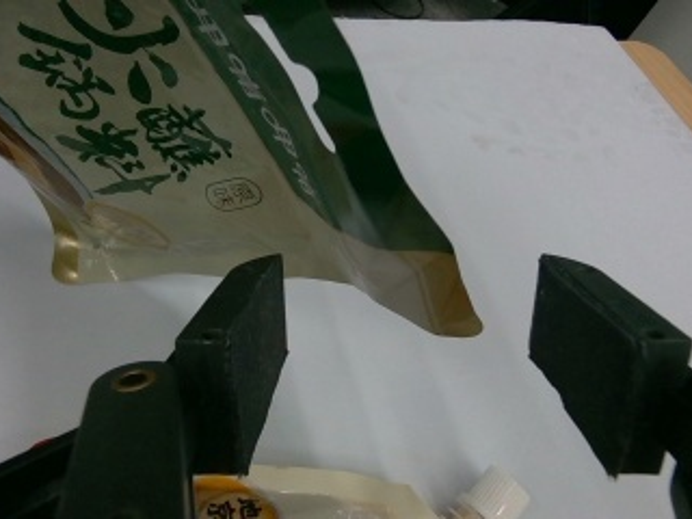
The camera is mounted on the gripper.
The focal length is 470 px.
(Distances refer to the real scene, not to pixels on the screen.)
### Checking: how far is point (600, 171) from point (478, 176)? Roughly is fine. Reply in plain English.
Roughly 87 millimetres.

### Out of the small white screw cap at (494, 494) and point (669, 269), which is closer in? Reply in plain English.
The small white screw cap at (494, 494) is closest.

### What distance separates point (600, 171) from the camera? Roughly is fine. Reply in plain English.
The depth is 287 millimetres.

